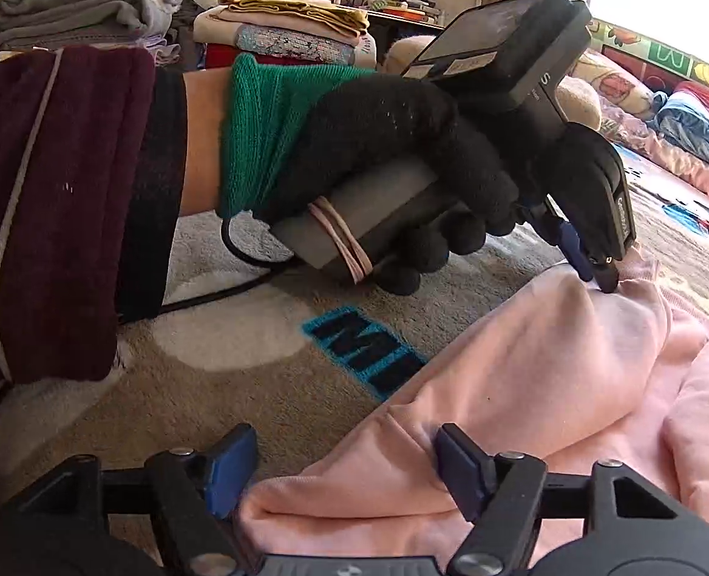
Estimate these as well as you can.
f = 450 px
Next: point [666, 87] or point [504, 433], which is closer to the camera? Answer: point [504, 433]
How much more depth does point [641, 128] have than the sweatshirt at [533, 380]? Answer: ~33.3 inches
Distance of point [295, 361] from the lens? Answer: ~7.2 inches
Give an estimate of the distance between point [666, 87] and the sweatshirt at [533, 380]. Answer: ~66.4 inches
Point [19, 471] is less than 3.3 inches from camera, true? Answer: no
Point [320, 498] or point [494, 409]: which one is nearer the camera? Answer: point [320, 498]
